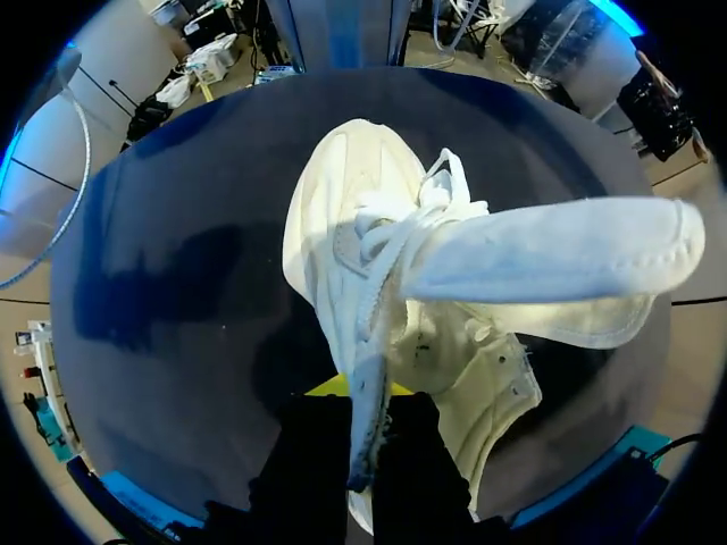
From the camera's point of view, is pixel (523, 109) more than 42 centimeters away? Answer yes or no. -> no
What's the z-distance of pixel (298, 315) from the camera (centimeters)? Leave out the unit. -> 19.4
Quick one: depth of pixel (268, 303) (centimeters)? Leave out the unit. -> 19.5
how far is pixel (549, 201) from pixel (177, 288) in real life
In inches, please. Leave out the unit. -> 16.5
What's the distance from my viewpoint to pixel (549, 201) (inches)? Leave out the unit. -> 8.0
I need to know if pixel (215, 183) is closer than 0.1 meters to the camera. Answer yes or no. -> no
